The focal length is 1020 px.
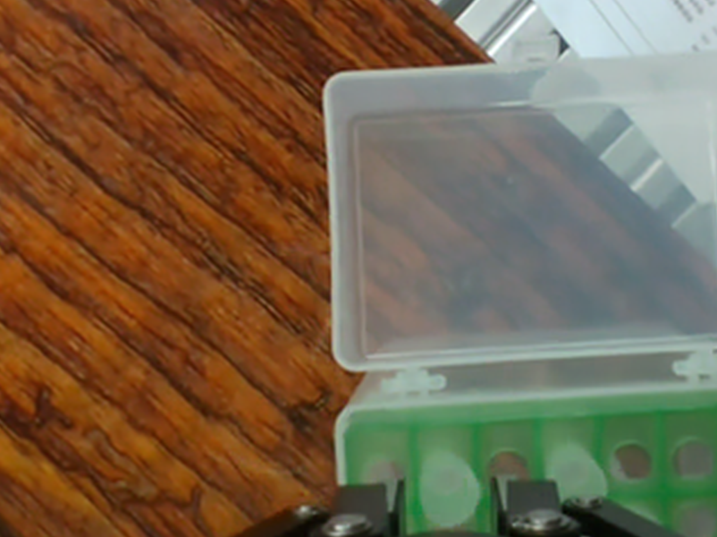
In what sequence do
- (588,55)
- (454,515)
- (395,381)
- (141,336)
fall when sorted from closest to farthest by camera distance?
(454,515)
(395,381)
(588,55)
(141,336)

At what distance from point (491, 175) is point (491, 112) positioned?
0.019 metres

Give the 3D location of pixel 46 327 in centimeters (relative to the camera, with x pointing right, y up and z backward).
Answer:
(-12.2, -2.3, -42.3)

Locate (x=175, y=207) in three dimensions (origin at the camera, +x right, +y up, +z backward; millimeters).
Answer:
(-72, 24, -414)

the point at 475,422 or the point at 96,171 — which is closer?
the point at 475,422

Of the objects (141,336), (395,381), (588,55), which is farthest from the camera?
(141,336)

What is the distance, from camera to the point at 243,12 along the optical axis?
0.403m

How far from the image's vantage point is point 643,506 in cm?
27.5

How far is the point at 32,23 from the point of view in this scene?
41.0 centimetres

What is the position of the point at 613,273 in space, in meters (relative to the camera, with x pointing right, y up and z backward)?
(0.077, -0.002, -0.304)

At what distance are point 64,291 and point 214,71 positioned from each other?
0.105 meters

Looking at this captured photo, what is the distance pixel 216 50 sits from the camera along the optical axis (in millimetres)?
405

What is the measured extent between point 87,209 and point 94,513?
0.399ft

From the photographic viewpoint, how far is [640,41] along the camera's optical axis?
389 millimetres

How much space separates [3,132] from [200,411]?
0.439ft

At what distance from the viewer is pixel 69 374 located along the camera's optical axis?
16.72 inches

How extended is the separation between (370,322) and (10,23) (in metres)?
0.208

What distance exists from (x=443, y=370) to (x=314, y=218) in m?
0.130

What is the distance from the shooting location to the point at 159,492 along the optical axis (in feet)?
1.402

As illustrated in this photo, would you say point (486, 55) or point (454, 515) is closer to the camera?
point (454, 515)

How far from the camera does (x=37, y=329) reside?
42.4 cm

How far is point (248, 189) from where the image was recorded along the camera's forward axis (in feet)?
1.348

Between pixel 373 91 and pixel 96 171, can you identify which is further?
pixel 96 171
